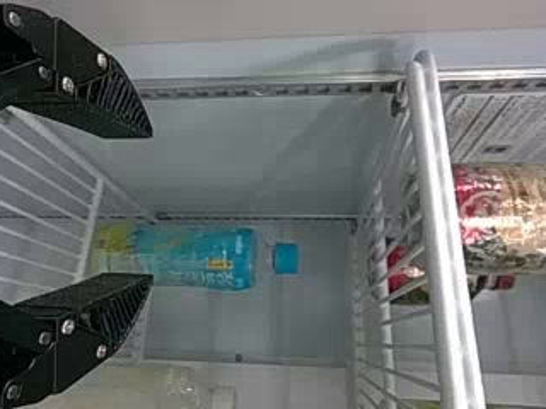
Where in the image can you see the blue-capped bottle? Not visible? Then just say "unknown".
(202, 259)
